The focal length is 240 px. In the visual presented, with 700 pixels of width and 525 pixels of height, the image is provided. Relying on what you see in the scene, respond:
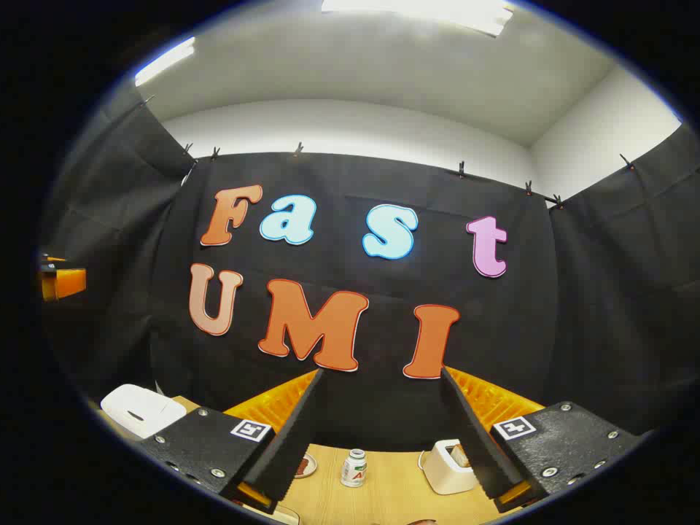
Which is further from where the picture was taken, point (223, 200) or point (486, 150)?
point (486, 150)

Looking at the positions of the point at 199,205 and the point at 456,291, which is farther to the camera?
the point at 199,205

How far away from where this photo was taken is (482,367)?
65.6 cm

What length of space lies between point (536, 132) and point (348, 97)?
7.773ft

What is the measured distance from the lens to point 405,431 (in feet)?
2.002

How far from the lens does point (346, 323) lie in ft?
2.465

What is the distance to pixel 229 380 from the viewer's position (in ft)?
2.402

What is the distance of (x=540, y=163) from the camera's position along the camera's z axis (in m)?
1.858

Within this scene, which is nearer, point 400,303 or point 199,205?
point 400,303

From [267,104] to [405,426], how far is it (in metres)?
2.957

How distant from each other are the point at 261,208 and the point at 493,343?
1104mm

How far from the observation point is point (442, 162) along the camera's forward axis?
76.07 inches

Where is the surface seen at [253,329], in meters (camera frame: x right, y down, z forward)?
(-0.363, 0.272, 0.782)

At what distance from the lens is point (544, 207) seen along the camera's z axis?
0.891m

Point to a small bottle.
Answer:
(354, 468)

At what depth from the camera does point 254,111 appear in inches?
69.04

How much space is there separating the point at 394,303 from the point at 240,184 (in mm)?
915

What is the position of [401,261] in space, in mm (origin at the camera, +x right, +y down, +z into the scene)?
(180, -5, 810)
